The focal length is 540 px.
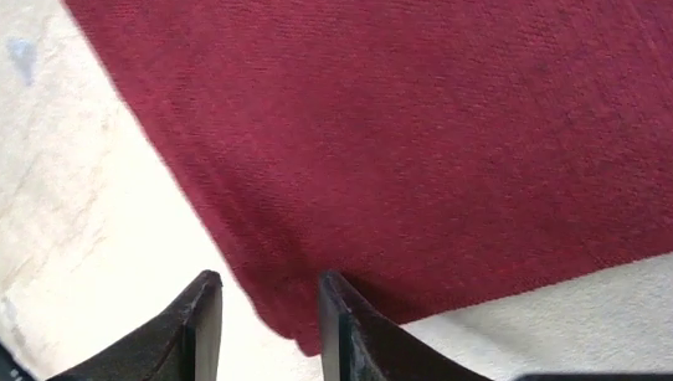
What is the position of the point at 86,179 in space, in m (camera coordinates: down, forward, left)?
(-0.005, 0.202, 0.098)

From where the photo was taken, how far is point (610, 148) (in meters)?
0.116

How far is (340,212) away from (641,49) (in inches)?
2.88

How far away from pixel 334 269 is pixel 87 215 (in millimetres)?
118

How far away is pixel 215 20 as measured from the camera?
14.2 cm

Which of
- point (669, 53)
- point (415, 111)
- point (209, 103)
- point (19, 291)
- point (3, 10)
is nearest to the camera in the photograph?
point (669, 53)

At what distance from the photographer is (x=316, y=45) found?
133mm

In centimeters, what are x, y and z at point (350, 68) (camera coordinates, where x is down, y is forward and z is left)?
(-2.9, 13.1, -0.3)

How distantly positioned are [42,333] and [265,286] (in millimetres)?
168

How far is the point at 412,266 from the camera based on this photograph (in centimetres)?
14.1

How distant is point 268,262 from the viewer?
15.8 centimetres

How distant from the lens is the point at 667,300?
12.3cm

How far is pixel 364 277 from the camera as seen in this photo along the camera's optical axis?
0.148 meters

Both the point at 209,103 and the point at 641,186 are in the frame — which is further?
the point at 209,103

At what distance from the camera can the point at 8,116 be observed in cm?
21.2

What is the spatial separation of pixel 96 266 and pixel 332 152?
13.4 cm

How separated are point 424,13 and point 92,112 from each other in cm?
12.6

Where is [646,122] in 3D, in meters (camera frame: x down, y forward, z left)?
(-0.013, 0.112, -0.059)

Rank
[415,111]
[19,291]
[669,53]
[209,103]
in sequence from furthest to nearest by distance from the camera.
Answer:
[19,291] > [209,103] > [415,111] > [669,53]

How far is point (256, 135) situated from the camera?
14.7 centimetres

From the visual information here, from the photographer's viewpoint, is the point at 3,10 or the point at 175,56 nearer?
the point at 175,56
